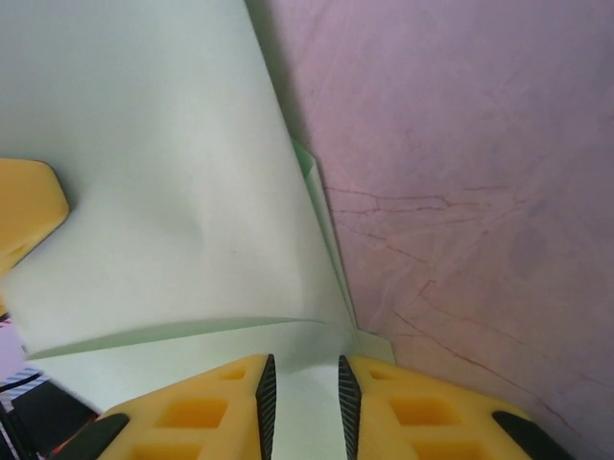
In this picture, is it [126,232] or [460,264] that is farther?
[126,232]

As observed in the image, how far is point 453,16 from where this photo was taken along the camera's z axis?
0.161 feet

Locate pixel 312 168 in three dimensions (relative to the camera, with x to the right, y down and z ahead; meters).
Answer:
(0.002, -0.013, 0.076)

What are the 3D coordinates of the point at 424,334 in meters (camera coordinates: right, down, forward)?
(0.024, 0.020, 0.073)

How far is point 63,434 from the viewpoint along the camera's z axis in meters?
0.355

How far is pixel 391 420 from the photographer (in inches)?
2.38

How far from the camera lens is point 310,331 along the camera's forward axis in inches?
3.59

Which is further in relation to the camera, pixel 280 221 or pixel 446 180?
pixel 280 221

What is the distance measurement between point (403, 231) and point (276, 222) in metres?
0.028

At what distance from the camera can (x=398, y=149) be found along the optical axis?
0.062 meters

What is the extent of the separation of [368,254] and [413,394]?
0.089ft

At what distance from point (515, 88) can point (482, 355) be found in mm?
44

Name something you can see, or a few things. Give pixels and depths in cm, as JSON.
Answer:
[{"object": "paper plane", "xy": [173, 192], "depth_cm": 9.6}]

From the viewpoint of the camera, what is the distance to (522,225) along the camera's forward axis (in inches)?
2.09

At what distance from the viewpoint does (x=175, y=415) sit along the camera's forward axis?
0.226 ft

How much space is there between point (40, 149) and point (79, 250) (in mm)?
35

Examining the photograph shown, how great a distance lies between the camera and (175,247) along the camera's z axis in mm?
104

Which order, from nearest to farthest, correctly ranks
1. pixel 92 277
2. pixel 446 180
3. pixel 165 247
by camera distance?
1. pixel 446 180
2. pixel 165 247
3. pixel 92 277
